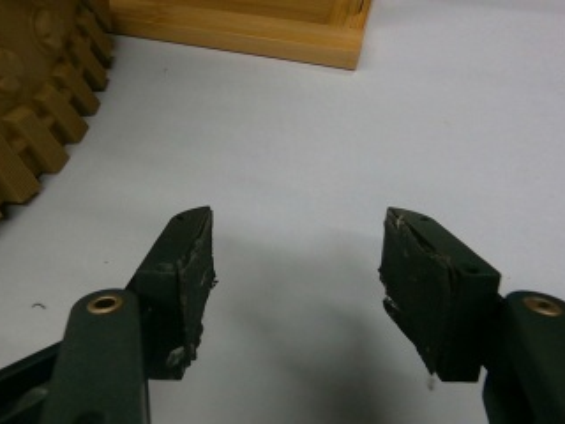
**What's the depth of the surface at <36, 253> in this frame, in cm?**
It's 13.2 centimeters away.

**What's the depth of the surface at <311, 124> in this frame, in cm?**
It's 17.1 centimeters away.

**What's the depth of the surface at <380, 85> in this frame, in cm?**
It's 18.7 centimeters away.

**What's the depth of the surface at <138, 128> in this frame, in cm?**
It's 16.9 centimeters away.

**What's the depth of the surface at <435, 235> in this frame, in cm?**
It's 8.2 centimeters away.

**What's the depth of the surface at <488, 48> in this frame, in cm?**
It's 20.6 centimeters away.

